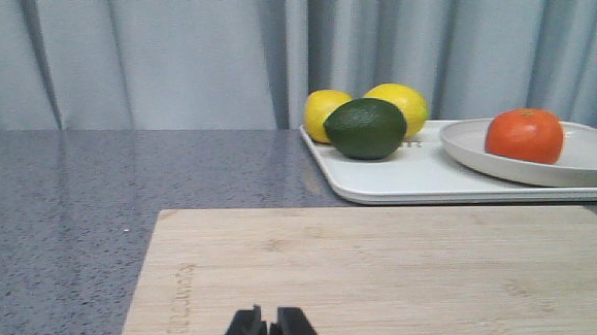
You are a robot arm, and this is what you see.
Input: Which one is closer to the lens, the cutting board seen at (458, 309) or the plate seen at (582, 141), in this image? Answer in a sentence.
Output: Between the cutting board seen at (458, 309) and the plate seen at (582, 141), the lens is nearest to the cutting board.
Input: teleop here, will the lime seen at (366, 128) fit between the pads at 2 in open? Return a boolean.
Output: false
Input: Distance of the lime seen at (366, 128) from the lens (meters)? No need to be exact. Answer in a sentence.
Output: The z-distance from the camera to the lime seen at (366, 128) is 0.51 m.
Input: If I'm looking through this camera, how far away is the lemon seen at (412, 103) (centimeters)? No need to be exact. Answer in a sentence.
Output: The lemon seen at (412, 103) is at a depth of 59 cm.
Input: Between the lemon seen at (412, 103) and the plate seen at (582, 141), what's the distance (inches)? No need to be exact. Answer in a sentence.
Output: The straight-line distance between the lemon seen at (412, 103) and the plate seen at (582, 141) is 9 in.
